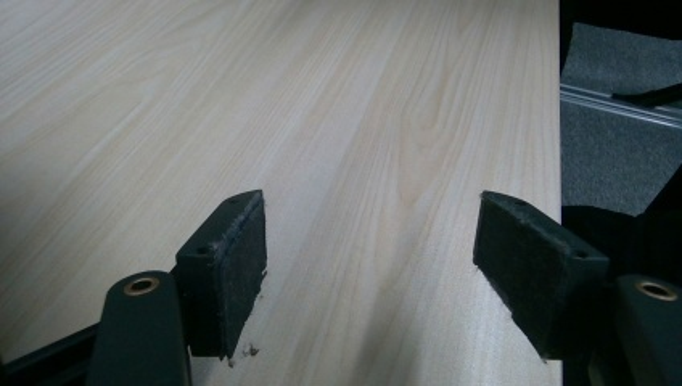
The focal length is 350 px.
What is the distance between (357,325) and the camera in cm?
13.3

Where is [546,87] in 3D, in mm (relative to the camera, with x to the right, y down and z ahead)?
(127, -66, 215)

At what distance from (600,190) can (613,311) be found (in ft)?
3.884

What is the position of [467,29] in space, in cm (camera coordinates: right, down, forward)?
(9.1, -11.8, 25.0)

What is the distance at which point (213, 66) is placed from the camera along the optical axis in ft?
0.720

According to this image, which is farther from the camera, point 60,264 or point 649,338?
point 60,264

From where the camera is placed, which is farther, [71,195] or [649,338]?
[71,195]

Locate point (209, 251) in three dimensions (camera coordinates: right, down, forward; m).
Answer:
(-0.026, 0.012, 0.069)

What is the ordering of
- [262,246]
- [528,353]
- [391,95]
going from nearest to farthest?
1. [262,246]
2. [528,353]
3. [391,95]

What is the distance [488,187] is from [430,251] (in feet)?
0.157

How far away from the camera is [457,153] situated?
0.183 meters

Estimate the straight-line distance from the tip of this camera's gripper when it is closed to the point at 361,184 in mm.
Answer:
58

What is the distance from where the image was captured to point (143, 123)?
0.191m

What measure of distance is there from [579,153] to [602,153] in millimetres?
74

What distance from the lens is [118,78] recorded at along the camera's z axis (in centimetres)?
21.2

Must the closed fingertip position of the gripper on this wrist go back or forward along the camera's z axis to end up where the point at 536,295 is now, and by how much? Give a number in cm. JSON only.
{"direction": "back", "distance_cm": 3.8}

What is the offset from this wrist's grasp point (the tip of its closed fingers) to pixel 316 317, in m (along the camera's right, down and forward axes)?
(-0.019, 0.040, 0.021)

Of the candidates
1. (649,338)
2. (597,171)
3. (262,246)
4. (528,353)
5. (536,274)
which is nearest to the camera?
(649,338)

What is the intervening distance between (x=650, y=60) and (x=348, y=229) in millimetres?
1800

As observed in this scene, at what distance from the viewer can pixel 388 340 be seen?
0.130 metres

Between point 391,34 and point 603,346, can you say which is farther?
point 391,34

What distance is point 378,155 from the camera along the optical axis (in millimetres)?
181

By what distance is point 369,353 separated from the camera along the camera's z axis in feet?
0.418

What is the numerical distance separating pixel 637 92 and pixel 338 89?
153.9 centimetres

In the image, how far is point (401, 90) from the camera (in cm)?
21.0

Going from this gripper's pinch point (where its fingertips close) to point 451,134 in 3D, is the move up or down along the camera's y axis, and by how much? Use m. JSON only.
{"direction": "up", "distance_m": 0.040}

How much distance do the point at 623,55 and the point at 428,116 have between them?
1679 millimetres
